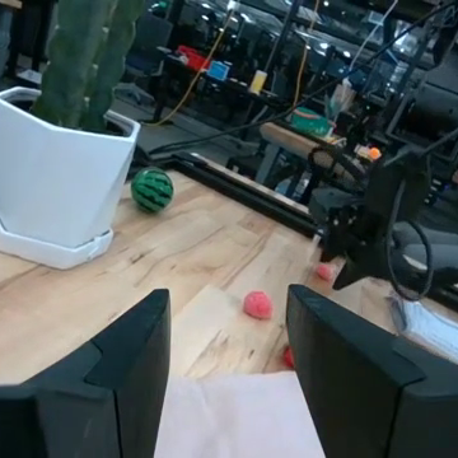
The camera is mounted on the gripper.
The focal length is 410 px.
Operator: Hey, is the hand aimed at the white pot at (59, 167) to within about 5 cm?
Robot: No.
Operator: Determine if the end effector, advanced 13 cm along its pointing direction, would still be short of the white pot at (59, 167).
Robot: Yes.
